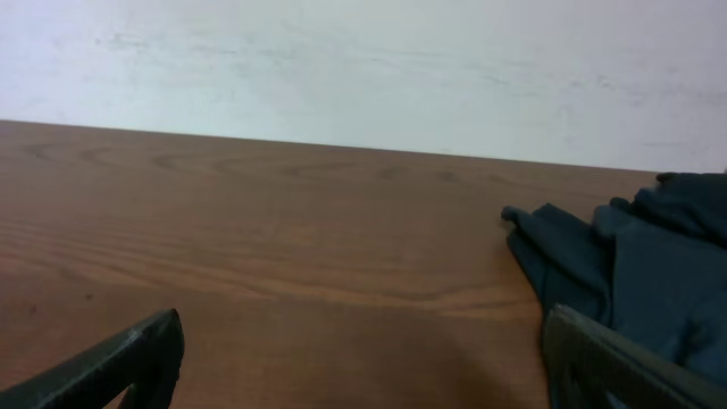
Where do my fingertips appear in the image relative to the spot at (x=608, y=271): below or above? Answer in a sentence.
The fingertips appear below the spot at (x=608, y=271) in the image.
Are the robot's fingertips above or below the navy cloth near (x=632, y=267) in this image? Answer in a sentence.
In the image, the robot's fingertips are below the navy cloth near (x=632, y=267).
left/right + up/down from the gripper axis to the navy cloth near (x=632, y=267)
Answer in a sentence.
Go 23.2 cm right and 10.9 cm down.
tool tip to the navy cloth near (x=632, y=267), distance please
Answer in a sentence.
The gap is 32.0 cm.
